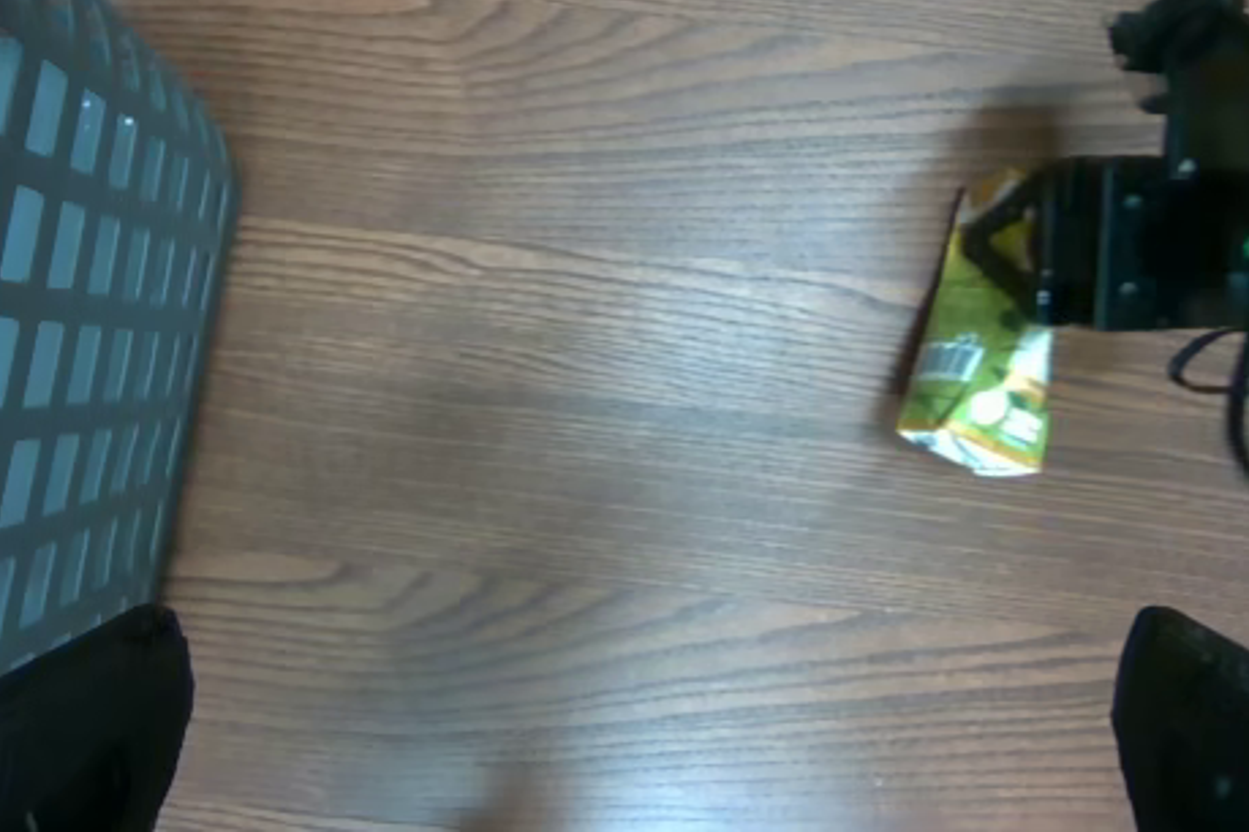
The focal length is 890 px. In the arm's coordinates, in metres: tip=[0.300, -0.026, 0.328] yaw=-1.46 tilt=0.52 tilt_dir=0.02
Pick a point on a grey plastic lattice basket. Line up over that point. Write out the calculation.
Grey plastic lattice basket: at (1, 188)
Where the gripper would land: (596, 457)
Offset right in the picture ≈ -0.159 m
Offset up in the picture ≈ 0.082 m
Picture right, in the arm's axes = (cos(yaw), sin(yaw)) = (cos(-1.46), sin(-1.46)) = (0.111, -0.994)
Picture up, in the arm's axes = (-sin(yaw), cos(yaw)) = (0.994, 0.111)
Move = offset right × picture right + offset up × picture up = -0.159 × (0.111, -0.994) + 0.082 × (0.994, 0.111) = (0.064, 0.167) m
Target = tip + move = (0.300, -0.026) + (0.064, 0.167) = (0.364, 0.141) m
Distance to move = √(0.064² + 0.167²) = 0.179 m
Lined up to begin with (within 0.02 m)? 0.179 ≥ 0.02, so no
